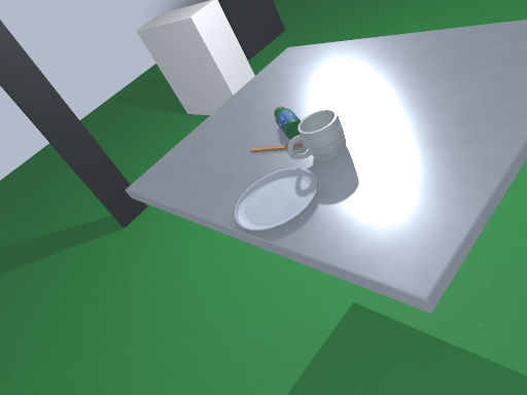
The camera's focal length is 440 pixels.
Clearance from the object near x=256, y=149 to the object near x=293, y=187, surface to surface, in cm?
7.8cm
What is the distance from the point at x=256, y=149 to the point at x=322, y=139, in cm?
21.5cm
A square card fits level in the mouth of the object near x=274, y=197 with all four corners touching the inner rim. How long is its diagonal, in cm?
15.6cm
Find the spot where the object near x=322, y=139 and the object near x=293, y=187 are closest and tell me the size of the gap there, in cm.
1.8cm
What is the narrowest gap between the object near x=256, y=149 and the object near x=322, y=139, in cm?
3.8cm
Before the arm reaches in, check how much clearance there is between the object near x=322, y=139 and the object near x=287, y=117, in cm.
6.0cm
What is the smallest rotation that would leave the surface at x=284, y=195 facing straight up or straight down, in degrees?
0 deg
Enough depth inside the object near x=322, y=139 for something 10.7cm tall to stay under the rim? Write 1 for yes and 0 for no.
0
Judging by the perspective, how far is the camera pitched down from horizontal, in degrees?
33 deg
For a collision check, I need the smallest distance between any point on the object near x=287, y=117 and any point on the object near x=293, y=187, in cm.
10.3cm
